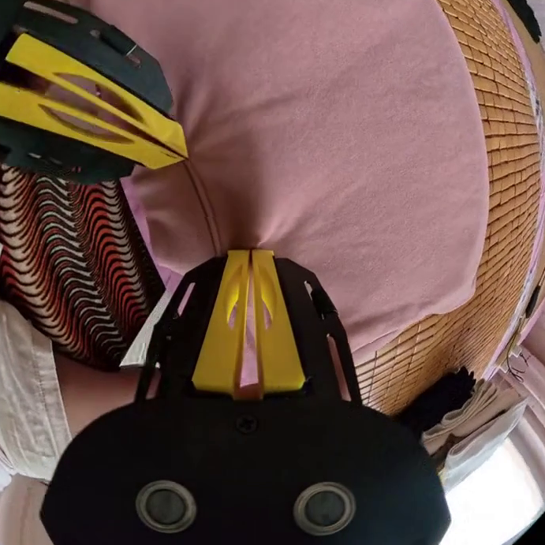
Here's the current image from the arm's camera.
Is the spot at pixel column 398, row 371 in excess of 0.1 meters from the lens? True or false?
true
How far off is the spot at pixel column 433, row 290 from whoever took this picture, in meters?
approx. 0.209 meters
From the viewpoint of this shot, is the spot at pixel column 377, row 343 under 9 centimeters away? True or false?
false
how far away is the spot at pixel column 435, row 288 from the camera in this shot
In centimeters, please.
approx. 20.8 centimeters
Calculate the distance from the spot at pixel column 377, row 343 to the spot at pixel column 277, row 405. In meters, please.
approx. 0.215 meters
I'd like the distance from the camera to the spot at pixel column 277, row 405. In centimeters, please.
approx. 5.2 centimeters
